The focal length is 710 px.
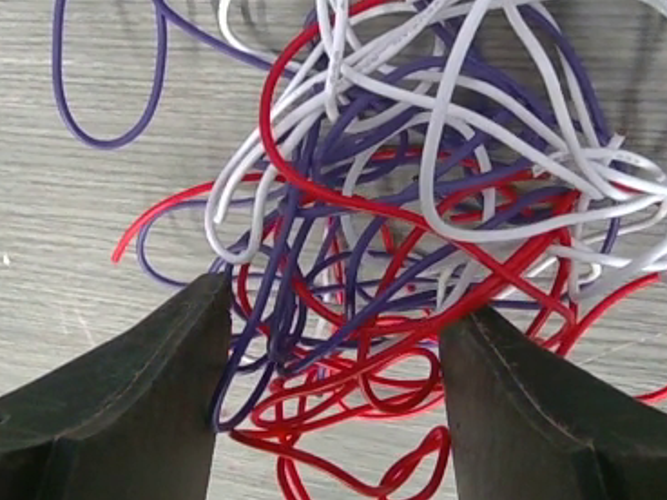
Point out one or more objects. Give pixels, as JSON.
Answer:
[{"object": "cables", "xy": [488, 138]}]

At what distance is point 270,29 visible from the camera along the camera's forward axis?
0.507 feet

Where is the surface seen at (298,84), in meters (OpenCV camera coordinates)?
(-0.007, -0.033, 0.140)

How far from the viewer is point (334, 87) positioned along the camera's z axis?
13.2 centimetres

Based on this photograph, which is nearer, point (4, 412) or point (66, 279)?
point (4, 412)

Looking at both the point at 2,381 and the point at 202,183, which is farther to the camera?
the point at 2,381

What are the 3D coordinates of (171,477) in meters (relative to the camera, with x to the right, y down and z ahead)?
(-0.023, 0.032, 0.102)

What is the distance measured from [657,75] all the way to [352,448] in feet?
0.510

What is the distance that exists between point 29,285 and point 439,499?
0.501 ft

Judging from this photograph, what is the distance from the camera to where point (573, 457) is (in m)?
0.063

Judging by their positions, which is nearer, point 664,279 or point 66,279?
point 664,279

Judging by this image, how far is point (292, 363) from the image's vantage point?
151mm

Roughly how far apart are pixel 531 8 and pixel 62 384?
0.342 ft

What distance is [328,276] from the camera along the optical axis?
168 millimetres

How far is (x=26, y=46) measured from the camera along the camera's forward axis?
17.5cm

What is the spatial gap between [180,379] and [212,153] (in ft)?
0.284

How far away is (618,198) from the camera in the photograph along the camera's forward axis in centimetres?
12.4

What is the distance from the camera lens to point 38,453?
0.059 meters
